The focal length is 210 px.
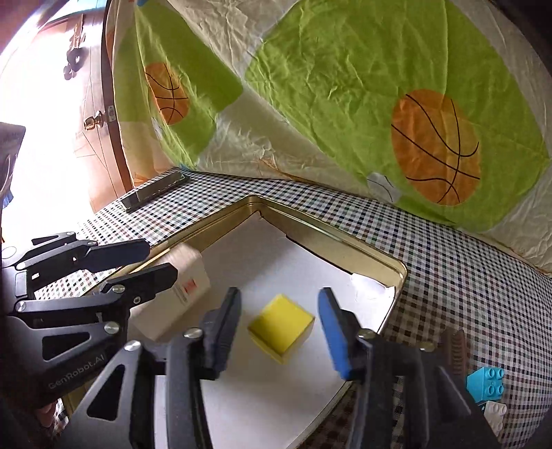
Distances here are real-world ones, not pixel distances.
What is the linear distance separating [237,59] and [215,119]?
127 mm

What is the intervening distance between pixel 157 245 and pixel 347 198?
0.300 metres

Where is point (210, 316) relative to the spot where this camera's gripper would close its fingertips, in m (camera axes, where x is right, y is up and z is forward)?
(-0.034, -0.002, -0.035)

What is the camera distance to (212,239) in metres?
0.236

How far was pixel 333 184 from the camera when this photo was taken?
354 mm

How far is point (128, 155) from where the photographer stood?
46.3cm

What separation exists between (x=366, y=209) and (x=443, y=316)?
203mm

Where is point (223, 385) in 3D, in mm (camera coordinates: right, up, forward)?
(-42, -112, 128)

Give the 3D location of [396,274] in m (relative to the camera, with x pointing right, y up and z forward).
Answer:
(0.105, -0.033, 0.166)

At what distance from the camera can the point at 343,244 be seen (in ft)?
0.668

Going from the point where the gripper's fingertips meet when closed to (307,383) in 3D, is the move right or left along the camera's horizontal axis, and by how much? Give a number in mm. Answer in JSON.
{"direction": "right", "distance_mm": 21}

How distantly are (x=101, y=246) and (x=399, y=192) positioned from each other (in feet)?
1.197

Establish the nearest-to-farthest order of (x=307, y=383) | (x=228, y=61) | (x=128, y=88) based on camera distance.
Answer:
(x=307, y=383) < (x=228, y=61) < (x=128, y=88)

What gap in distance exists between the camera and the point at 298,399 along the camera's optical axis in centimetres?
12.0

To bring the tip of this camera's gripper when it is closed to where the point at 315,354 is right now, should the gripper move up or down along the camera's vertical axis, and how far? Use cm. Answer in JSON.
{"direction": "down", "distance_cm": 5.6}

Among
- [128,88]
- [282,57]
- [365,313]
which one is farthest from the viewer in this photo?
[128,88]

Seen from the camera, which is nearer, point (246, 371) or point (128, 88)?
point (246, 371)

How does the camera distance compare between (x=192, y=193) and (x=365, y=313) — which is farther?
(x=192, y=193)

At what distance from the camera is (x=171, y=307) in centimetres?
14.8

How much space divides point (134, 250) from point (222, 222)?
12.1cm

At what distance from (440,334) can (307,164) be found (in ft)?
1.047

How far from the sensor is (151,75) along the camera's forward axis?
0.304 meters

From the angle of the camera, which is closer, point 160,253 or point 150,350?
point 150,350

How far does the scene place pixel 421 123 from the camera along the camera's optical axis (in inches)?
7.90

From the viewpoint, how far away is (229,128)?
0.352 meters

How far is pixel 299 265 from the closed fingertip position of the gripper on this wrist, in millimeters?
99

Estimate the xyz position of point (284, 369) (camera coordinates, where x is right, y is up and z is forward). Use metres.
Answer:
(0.004, -0.101, 0.140)
